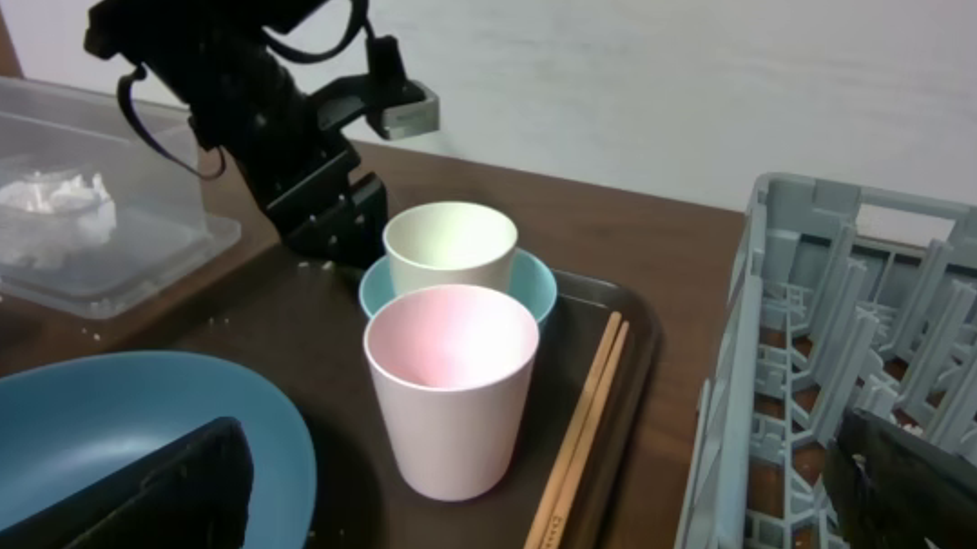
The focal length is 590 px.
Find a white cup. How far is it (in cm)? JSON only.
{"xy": [452, 336], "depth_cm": 29.3}
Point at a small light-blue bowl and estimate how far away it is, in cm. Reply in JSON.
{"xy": [532, 279], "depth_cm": 37.9}
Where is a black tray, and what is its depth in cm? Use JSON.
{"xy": [386, 533], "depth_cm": 26.5}
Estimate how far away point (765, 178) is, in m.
0.413
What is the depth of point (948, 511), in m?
0.070
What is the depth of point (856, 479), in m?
0.088
